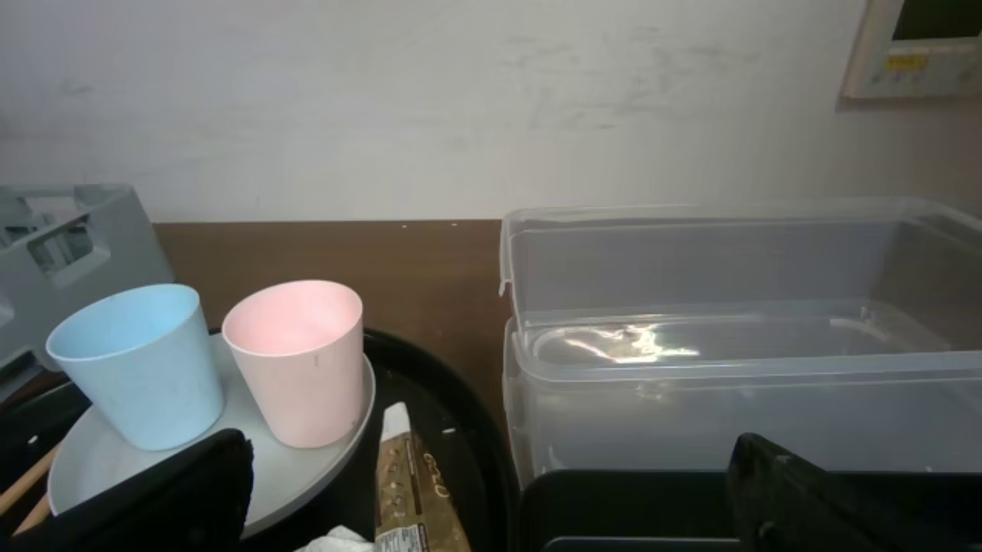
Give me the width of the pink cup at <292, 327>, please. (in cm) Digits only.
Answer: 6.6
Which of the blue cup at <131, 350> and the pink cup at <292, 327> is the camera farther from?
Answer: pink cup
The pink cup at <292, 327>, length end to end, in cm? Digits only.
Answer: 10.2
